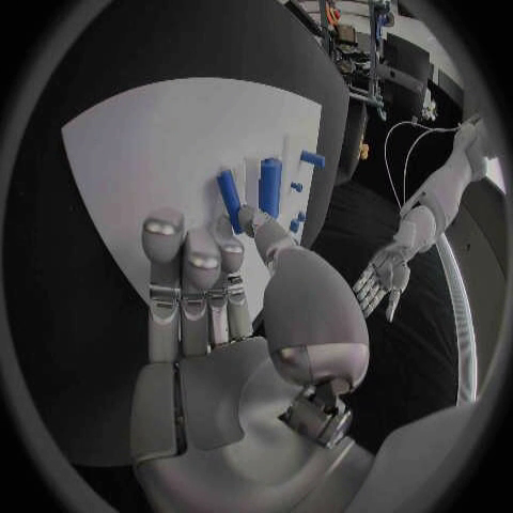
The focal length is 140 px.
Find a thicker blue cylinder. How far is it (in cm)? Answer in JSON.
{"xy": [268, 185], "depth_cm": 15.5}
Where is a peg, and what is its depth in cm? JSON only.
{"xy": [230, 199], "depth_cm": 12.7}
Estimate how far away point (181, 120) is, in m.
0.083
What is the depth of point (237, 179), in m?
0.150
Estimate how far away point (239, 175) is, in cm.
15.0
